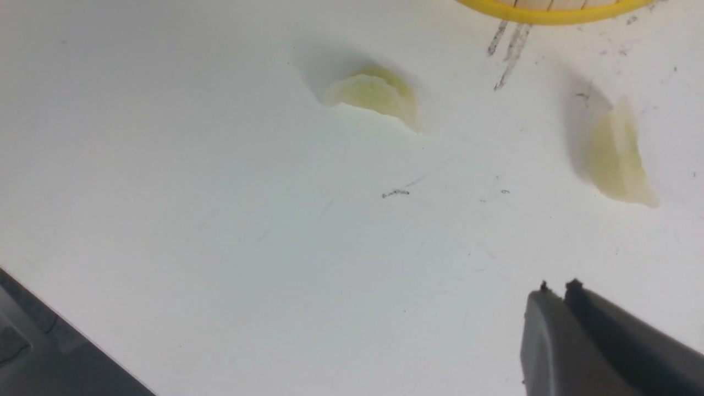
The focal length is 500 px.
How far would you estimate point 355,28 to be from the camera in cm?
31.5

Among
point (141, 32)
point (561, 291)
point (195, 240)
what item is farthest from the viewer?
point (141, 32)

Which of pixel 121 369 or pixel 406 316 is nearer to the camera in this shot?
pixel 406 316

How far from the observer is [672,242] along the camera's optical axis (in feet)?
0.90

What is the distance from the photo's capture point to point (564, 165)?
287 millimetres

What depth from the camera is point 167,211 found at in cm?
31.7

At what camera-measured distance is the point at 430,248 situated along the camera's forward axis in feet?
0.95

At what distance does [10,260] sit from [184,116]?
15.0 centimetres

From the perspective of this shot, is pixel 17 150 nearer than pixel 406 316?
No

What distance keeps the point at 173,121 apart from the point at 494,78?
204 mm

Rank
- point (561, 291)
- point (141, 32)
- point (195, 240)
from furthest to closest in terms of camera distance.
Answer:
point (141, 32), point (195, 240), point (561, 291)

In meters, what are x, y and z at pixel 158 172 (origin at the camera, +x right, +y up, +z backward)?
(-0.131, 0.022, -0.321)

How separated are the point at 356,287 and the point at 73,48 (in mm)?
254

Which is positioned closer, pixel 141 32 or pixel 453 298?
pixel 453 298

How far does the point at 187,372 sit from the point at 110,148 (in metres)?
0.15

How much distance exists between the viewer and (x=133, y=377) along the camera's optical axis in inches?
12.53

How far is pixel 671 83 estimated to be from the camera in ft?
0.93

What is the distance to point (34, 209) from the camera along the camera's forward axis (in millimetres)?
331

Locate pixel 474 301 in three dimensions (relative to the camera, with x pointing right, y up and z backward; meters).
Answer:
(0.064, -0.054, -0.284)

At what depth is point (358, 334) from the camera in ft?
0.95

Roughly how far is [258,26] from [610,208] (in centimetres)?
24.1

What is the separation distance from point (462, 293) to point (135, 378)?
0.686 ft

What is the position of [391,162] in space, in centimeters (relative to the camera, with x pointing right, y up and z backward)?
(1.7, 2.7, -30.1)
